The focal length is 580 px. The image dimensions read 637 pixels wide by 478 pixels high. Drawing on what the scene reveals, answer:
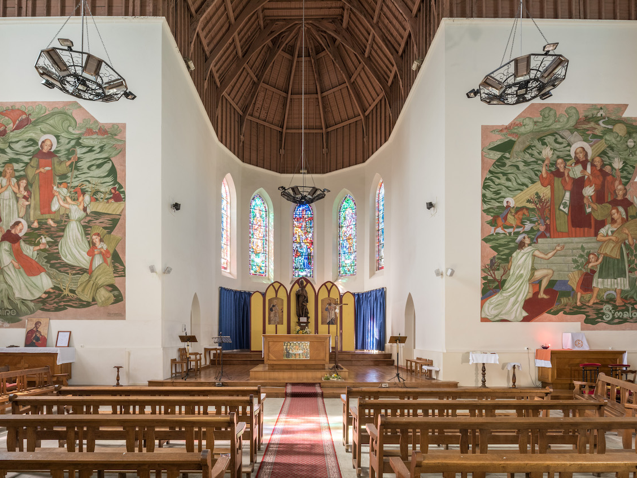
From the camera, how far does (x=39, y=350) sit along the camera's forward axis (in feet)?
36.5

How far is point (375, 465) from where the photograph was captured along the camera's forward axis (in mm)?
4542

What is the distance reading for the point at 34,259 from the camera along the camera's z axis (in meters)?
11.9

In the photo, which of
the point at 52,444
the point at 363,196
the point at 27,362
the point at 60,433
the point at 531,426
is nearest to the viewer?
the point at 531,426

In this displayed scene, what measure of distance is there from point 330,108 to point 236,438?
18243 mm

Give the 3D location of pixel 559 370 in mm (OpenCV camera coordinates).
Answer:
(4656, 2550, 11237)

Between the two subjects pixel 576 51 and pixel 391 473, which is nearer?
pixel 391 473

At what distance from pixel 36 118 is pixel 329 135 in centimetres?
1210

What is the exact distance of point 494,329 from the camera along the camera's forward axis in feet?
38.8

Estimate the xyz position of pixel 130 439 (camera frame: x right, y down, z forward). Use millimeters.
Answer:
(-1416, 1514, 4310)

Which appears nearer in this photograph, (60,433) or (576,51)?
(60,433)

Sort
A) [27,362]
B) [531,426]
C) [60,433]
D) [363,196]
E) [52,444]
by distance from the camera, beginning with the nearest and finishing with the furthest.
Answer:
[531,426], [60,433], [52,444], [27,362], [363,196]

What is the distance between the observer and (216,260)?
18.3 meters

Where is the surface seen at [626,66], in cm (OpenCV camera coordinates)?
(662, -371, 1251)

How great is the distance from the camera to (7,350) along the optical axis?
11098mm

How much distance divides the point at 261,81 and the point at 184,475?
17182 millimetres

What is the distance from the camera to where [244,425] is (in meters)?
5.14

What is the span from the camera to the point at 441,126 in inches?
493

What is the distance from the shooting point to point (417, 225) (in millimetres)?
14487

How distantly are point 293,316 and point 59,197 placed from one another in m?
9.31

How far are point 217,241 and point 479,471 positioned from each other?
15.9m

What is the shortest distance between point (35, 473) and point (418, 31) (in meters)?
13.0
